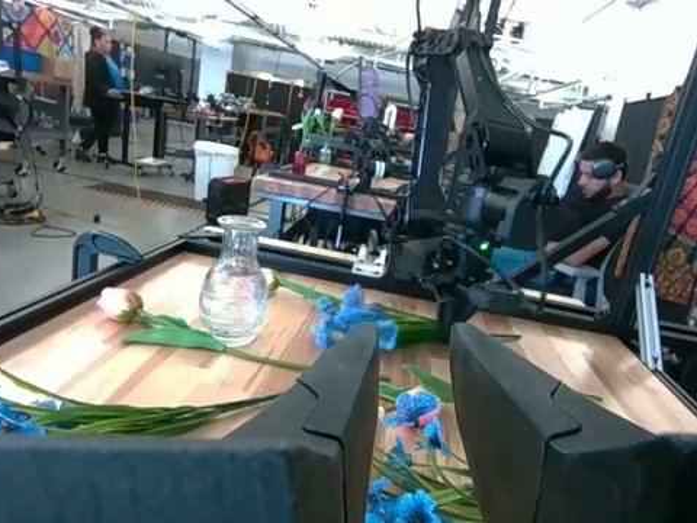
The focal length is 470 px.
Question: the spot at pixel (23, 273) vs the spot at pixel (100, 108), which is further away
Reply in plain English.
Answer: That's the spot at pixel (100, 108).

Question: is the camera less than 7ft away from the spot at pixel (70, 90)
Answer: no

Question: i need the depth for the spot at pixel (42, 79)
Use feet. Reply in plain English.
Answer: Maybe 14.6ft.

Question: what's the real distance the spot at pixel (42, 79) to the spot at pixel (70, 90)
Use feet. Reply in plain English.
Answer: Looks like 0.8ft.

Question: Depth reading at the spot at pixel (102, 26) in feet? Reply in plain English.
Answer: 15.8ft, roughly.

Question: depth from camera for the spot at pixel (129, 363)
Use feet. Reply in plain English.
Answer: That's 1.5ft.

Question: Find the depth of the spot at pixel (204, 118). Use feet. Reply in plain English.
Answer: Somewhere near 17.1ft.

